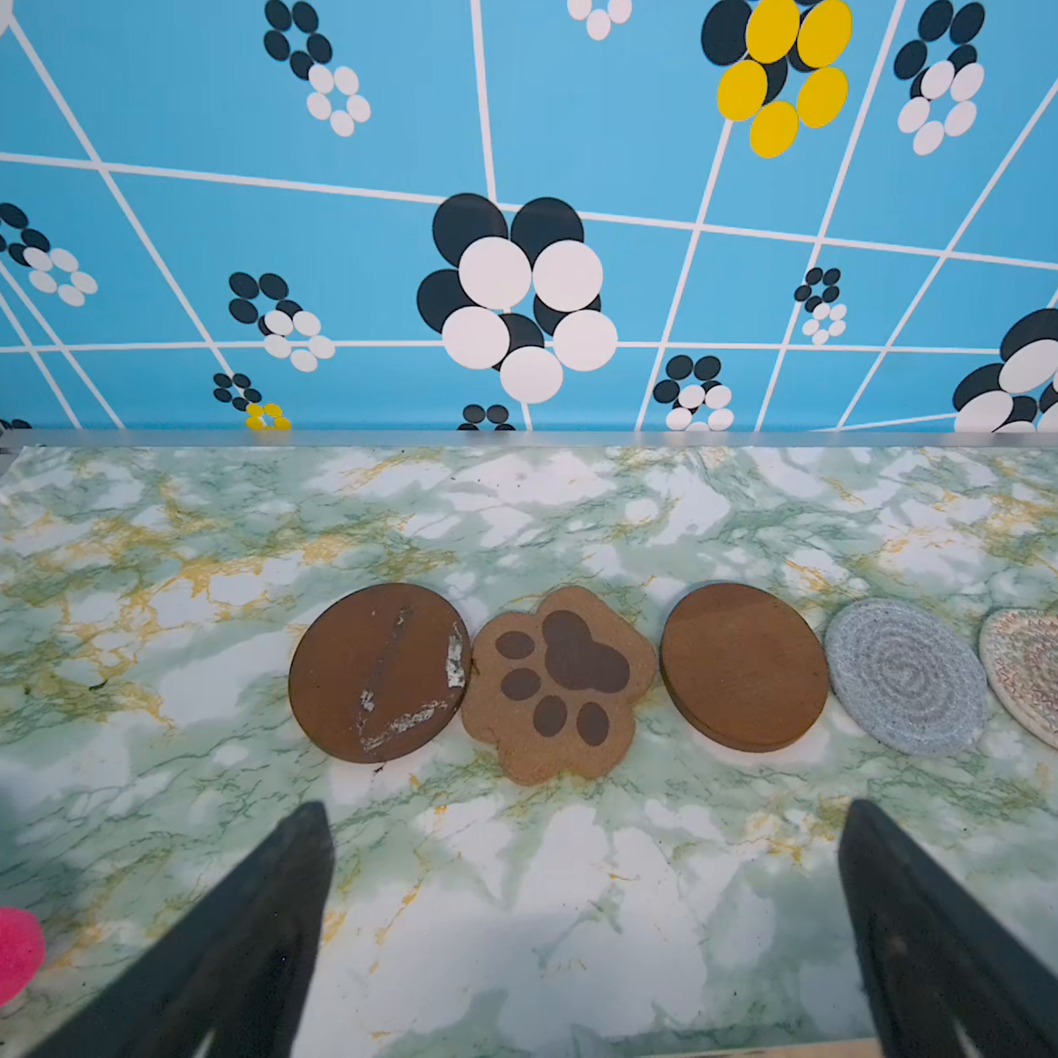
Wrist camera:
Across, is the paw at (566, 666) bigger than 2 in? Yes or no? Yes
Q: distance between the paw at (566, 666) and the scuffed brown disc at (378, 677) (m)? The distance is about 0.120 m.
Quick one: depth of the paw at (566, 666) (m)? 0.390 m from the camera.
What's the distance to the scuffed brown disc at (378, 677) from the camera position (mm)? 374 mm.
